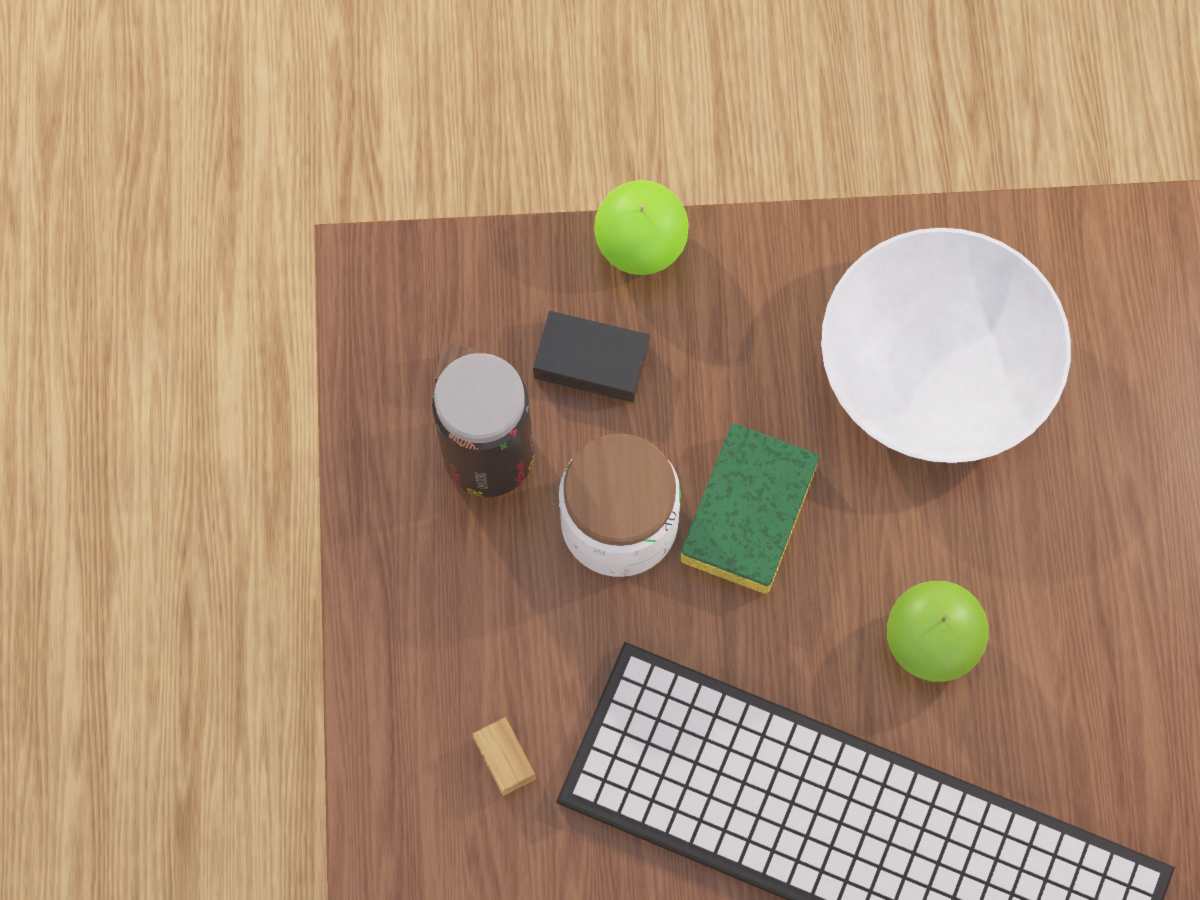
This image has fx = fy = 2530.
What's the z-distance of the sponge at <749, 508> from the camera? 1.90 m
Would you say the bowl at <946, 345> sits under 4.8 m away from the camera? Yes
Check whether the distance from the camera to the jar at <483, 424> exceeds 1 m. Yes
